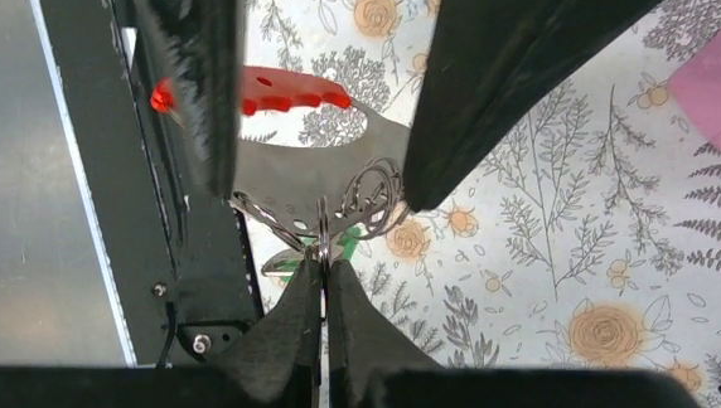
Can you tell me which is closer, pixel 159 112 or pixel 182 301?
pixel 159 112

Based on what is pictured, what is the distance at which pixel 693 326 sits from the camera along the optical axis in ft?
1.146

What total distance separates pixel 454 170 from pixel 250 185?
6.0 centimetres

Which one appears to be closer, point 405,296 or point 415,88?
point 415,88

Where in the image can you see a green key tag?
(294, 265)

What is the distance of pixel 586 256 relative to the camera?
0.352m

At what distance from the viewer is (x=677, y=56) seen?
0.312 m

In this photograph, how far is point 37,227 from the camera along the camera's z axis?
0.431 meters

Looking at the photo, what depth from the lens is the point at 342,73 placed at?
351 millimetres

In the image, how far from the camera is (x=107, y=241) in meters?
0.419

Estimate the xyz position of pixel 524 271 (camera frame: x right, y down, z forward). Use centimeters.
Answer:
(10.7, 4.4, 36.2)

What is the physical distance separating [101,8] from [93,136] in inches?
3.66

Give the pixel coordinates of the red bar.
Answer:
(294, 95)

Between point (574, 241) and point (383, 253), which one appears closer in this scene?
point (574, 241)

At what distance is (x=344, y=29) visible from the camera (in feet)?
1.127

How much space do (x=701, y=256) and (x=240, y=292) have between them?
1.005 feet

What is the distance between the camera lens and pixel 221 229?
39.7 centimetres

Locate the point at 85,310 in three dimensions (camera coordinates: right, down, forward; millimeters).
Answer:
(-232, 90, 444)

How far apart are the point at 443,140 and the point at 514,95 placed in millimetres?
15
